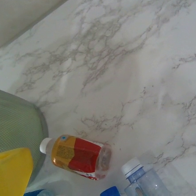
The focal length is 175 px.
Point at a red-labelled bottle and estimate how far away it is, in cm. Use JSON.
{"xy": [77, 156], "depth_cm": 28.0}
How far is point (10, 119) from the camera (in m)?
0.299
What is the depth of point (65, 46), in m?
0.438
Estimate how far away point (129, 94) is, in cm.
34.5
